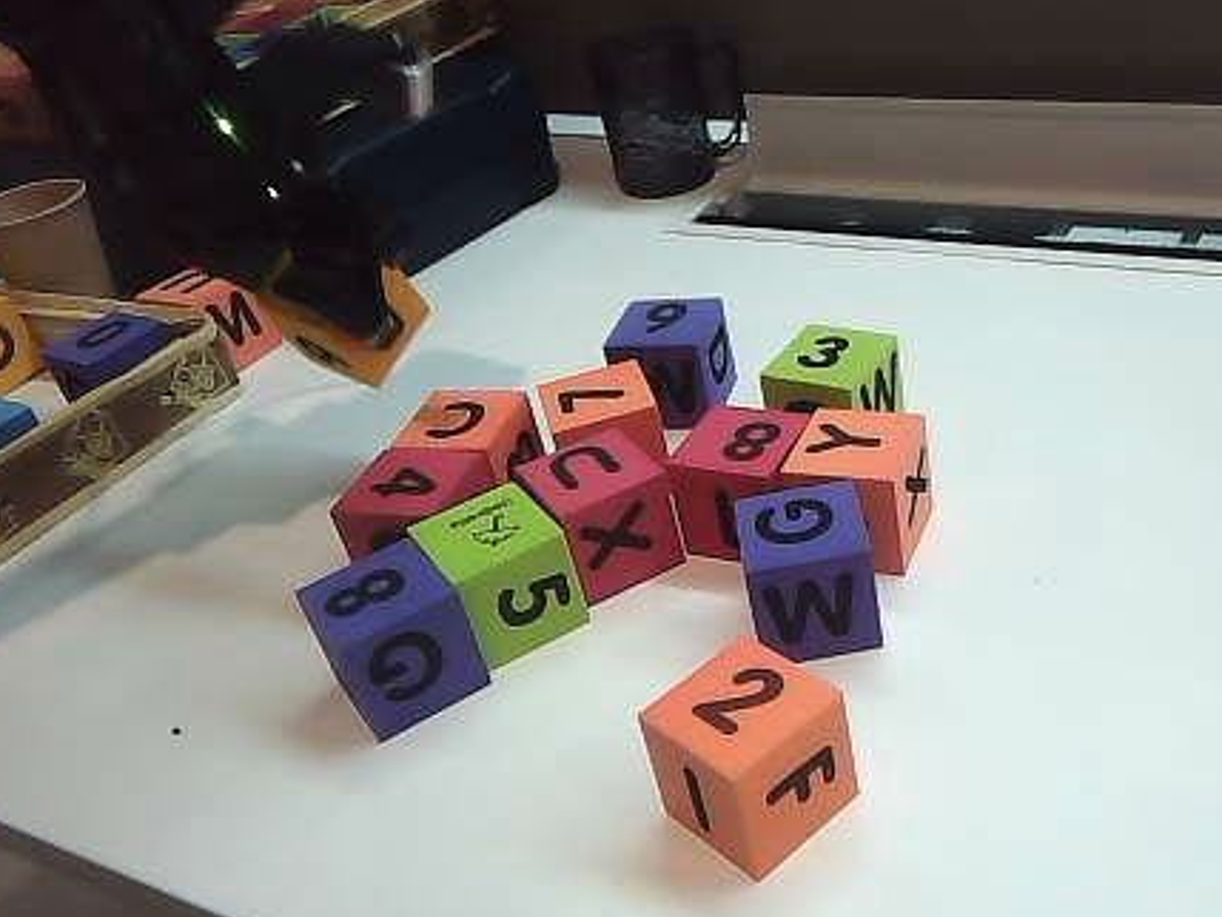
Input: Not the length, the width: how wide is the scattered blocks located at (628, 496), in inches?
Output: 1.9 in
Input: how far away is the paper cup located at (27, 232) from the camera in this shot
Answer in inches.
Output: 31.9 in
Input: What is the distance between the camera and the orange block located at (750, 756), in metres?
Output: 0.415 m
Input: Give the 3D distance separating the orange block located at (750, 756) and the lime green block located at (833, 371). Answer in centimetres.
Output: 24.5 cm
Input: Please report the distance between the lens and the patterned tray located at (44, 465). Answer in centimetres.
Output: 68.0 cm
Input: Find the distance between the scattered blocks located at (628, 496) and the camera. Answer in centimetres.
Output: 55.3 cm
